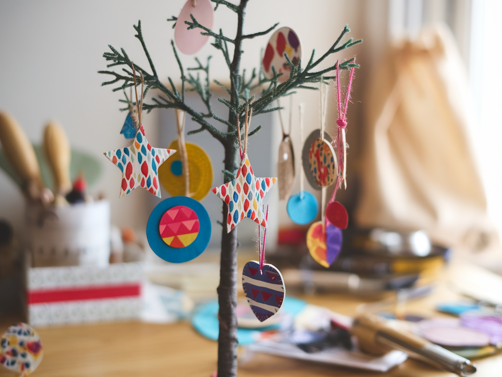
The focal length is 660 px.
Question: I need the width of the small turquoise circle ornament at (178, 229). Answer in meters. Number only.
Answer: 0.056

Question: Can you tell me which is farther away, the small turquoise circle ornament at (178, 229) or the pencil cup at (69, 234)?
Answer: pencil cup

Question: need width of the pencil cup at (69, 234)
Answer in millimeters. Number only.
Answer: 105

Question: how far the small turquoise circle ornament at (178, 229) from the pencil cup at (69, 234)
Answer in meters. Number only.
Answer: 0.307

